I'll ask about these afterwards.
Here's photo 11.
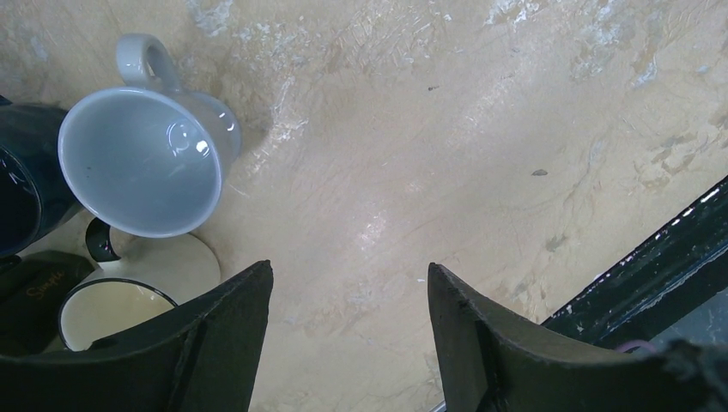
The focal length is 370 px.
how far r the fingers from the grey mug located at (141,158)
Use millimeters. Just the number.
171
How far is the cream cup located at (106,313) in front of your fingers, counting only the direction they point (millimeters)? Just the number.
34
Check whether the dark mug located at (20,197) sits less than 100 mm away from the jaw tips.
No.
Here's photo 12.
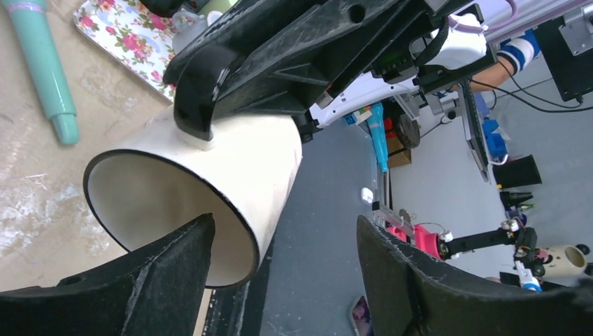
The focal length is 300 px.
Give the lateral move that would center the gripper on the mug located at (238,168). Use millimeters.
18 to the left
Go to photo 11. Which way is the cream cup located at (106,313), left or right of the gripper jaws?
left
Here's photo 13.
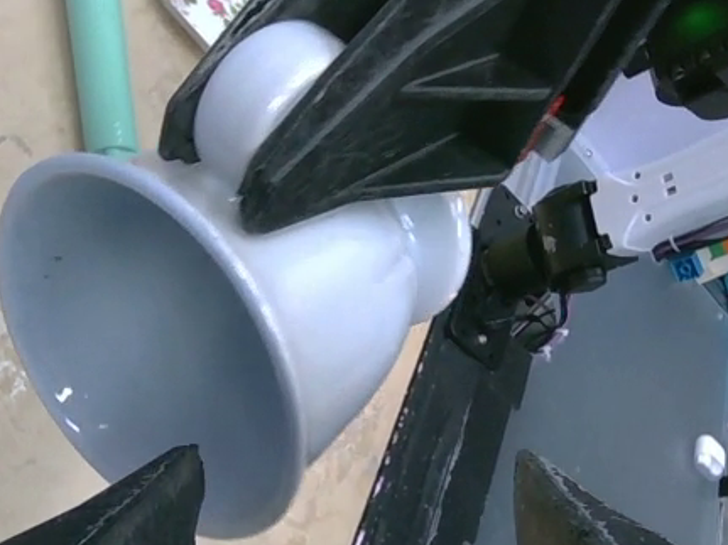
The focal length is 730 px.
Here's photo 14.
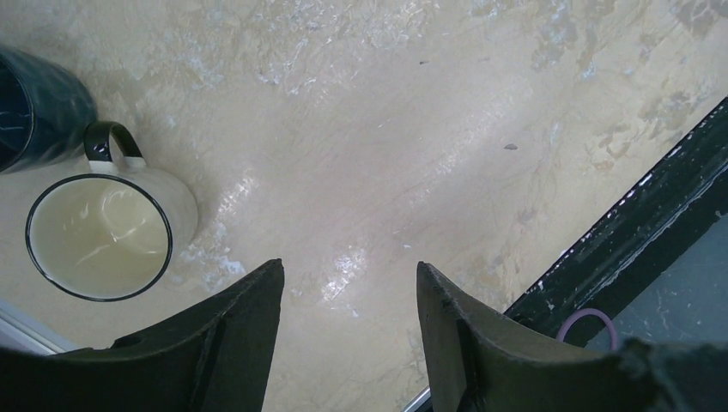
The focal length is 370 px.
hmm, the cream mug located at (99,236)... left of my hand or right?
left
